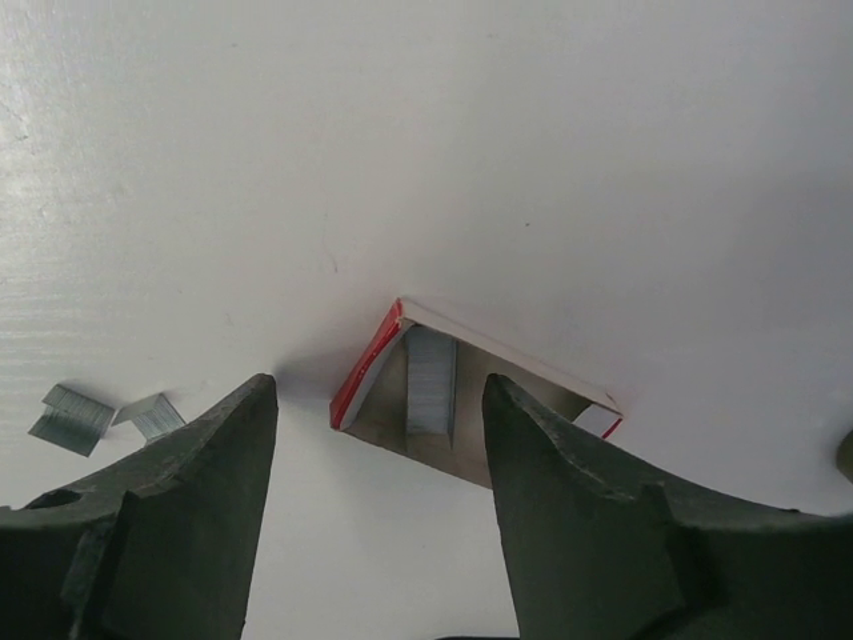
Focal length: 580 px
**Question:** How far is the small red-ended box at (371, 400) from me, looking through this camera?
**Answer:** 155 mm

